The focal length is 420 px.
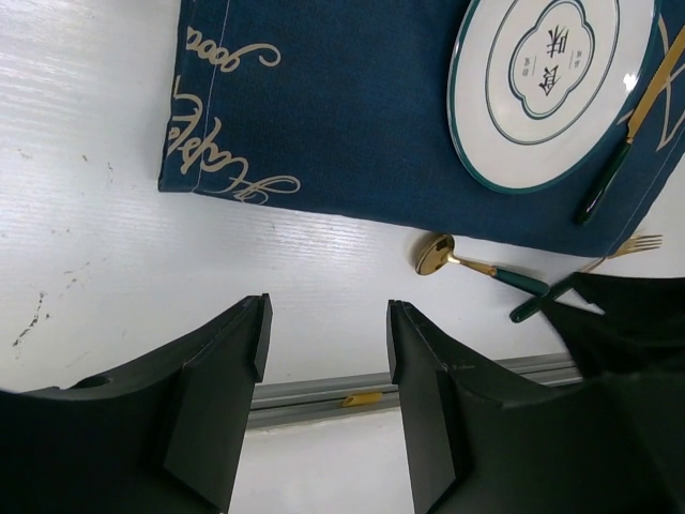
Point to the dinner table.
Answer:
[86, 247]

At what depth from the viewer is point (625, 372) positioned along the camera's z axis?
0.935 feet

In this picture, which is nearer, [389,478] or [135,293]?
[135,293]

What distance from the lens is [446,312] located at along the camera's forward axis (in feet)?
1.300

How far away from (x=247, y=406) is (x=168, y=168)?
0.447 ft

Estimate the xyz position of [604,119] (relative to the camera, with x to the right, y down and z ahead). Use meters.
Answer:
(0.211, -0.114, 0.336)

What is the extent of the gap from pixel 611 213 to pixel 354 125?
1.009ft

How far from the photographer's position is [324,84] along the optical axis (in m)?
0.237

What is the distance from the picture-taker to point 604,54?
30.8 centimetres

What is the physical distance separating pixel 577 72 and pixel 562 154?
0.200 ft

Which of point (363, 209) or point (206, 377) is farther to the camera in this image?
point (363, 209)

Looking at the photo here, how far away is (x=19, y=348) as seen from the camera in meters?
0.246

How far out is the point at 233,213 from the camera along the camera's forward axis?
260 mm

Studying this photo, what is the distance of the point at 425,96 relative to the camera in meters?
0.264

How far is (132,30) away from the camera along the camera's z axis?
193 mm

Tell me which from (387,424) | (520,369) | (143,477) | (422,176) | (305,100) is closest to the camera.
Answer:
(143,477)

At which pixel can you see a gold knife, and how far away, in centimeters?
(630, 127), 36.6 centimeters

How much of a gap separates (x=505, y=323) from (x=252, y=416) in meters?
0.275

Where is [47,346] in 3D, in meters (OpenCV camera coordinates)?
(-0.179, 0.052, 0.252)
